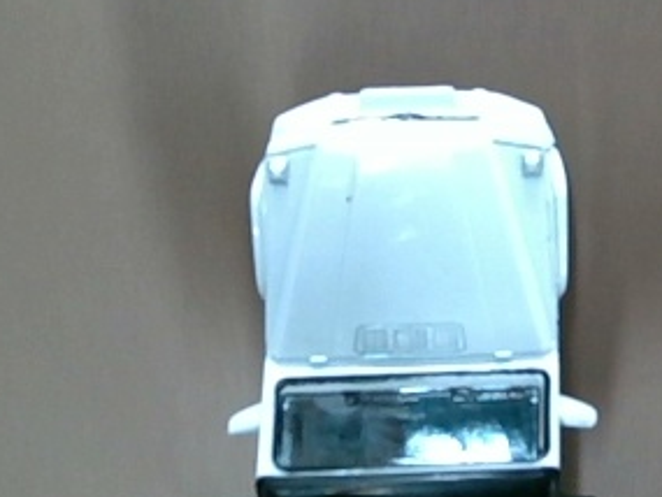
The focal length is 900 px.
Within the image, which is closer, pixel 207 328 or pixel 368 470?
pixel 368 470

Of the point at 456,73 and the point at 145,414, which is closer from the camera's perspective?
the point at 456,73

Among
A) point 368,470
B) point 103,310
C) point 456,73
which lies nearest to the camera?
point 368,470

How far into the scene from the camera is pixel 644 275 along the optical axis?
16.7 centimetres

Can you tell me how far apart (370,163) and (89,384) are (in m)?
0.08

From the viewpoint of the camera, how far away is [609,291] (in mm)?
168

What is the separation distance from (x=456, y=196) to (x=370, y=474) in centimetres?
4.3

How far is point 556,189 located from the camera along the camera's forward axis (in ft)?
0.48

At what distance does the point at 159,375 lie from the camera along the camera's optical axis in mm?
185

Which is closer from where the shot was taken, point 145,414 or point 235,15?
point 235,15

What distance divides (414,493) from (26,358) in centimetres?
9.2

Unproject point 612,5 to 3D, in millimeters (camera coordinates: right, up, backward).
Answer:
(50, 44, -155)

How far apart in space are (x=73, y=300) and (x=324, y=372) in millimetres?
66

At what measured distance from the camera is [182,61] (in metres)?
0.17

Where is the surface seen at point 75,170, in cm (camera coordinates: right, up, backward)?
(-4.7, 1.5, -17.6)

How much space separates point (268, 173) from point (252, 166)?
0.089 feet

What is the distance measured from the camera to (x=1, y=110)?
17.5cm

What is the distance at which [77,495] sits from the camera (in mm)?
194

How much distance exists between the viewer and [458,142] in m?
0.14

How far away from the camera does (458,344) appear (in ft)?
0.45

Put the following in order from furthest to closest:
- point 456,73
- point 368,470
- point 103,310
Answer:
point 103,310 → point 456,73 → point 368,470

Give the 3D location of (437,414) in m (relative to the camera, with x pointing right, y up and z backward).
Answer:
(0.016, -0.025, -0.134)

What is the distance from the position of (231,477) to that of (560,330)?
0.07m
